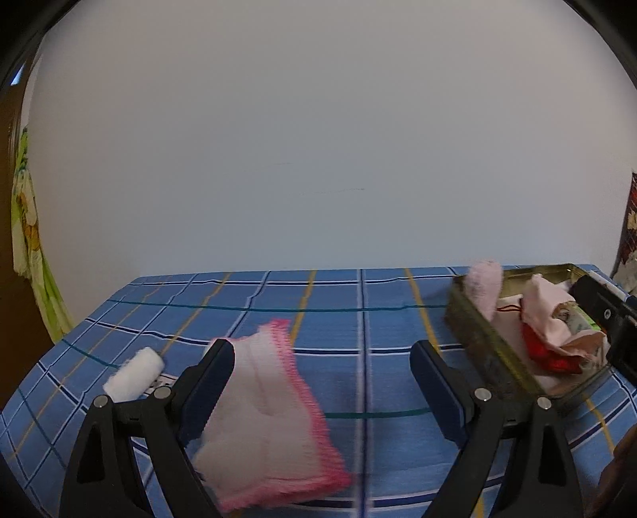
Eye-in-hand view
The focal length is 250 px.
### What is the depth value of the surface at (239,254)?
452 millimetres.

### What is the depth value of the small white roll at (133,375)?
184 millimetres.

### What is the depth value of the blue checked tablecloth at (358,318)?
294 millimetres.

### What is the depth value of the gold tin tray at (482,354)?
181 millimetres.

### What is the depth value of the surface at (244,411)?
169 millimetres.

### What is the depth value of the surface at (354,193)?
390 millimetres.

